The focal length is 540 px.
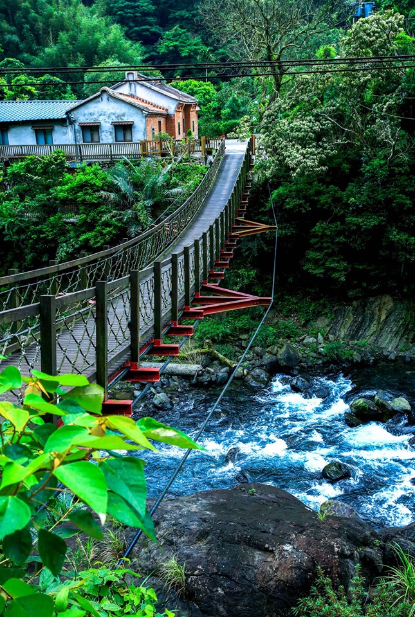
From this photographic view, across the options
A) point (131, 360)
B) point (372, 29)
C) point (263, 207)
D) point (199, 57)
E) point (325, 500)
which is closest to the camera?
point (131, 360)

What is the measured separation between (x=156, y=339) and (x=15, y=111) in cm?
2226

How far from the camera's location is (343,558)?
609cm

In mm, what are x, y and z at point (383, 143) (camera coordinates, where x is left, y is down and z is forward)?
(-5035, -4713, 15555)

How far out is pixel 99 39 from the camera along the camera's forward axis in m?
39.2

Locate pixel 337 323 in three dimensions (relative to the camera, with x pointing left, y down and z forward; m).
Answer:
(-3.92, 0.46, 16.44)

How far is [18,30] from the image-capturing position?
40.3 m

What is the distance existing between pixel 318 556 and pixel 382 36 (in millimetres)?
12420

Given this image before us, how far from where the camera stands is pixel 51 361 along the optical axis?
3.63 metres

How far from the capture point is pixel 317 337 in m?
16.2

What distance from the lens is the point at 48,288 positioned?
284 inches

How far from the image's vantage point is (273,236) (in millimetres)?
17219

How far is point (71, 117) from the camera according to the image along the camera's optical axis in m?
23.6

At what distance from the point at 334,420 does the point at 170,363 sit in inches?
194

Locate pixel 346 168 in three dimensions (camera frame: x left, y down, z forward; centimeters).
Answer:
(-418, -423, 1639)

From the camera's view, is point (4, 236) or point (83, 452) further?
point (4, 236)

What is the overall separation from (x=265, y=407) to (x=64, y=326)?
7.62 m

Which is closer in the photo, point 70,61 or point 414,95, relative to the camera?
point 414,95

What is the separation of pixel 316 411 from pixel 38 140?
59.9ft

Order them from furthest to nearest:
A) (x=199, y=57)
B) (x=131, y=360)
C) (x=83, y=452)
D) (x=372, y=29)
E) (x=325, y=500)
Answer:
1. (x=199, y=57)
2. (x=372, y=29)
3. (x=325, y=500)
4. (x=131, y=360)
5. (x=83, y=452)

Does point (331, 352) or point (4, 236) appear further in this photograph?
point (4, 236)

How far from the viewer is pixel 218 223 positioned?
973 cm

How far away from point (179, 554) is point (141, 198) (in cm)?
1315
